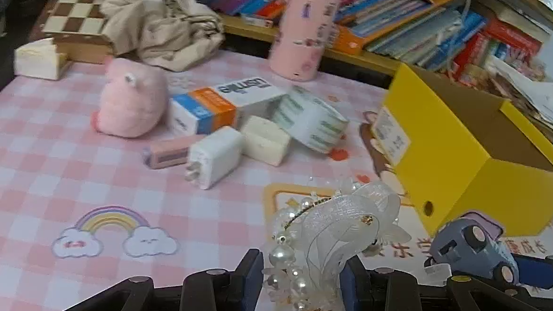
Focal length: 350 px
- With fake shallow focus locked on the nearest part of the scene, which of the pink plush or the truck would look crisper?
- the truck
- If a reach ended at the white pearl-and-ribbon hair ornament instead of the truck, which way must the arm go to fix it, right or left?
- right
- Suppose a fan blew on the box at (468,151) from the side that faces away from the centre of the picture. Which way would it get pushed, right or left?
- left
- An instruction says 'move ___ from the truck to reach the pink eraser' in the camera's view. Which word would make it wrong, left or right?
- right
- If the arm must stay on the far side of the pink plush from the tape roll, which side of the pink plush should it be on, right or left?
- left
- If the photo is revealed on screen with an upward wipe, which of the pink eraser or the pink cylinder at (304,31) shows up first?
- the pink eraser
